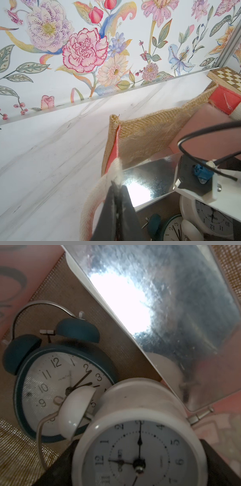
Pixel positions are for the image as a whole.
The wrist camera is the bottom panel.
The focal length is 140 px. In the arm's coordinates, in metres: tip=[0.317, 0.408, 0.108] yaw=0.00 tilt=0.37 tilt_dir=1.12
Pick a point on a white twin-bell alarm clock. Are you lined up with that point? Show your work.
White twin-bell alarm clock: at (140, 455)
Spot straight below the gripper: (139, 449)
Error right in the picture ≈ -0.001 m
Error up in the picture ≈ 0.004 m
Picture right, in the arm's axes = (cos(yaw), sin(yaw)) = (cos(0.00), sin(0.00)) = (1.000, 0.000)
Picture up, in the arm's axes = (-sin(yaw), cos(yaw)) = (0.000, 1.000)
Move = error right × picture right + error up × picture up = -0.001 × (1.000, 0.000) + 0.004 × (0.000, 1.000) = (-0.001, 0.004) m
Goal = tip + move = (0.317, 0.408) + (-0.001, 0.004) = (0.316, 0.412) m
Distance to move = √((-0.001)² + 0.004²) = 0.004 m
Lined up (within 0.02 m)? 0.004 < 0.02, so yes
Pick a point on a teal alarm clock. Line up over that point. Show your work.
Teal alarm clock: at (58, 382)
Spot straight below the gripper: (139, 449)
Error right in the picture ≈ -0.064 m
Error up in the picture ≈ 0.034 m
Picture right, in the arm's axes = (cos(yaw), sin(yaw)) = (cos(0.00), sin(0.00)) = (1.000, 0.000)
Picture up, in the arm's axes = (-sin(yaw), cos(yaw)) = (0.000, 1.000)
Move = error right × picture right + error up × picture up = -0.064 × (1.000, 0.000) + 0.034 × (0.000, 1.000) = (-0.064, 0.034) m
Goal = tip + move = (0.317, 0.408) + (-0.064, 0.034) = (0.253, 0.442) m
Distance to move = √((-0.064)² + 0.034²) = 0.072 m
Already lined up (within 0.02 m)? 0.072 ≥ 0.02, so no
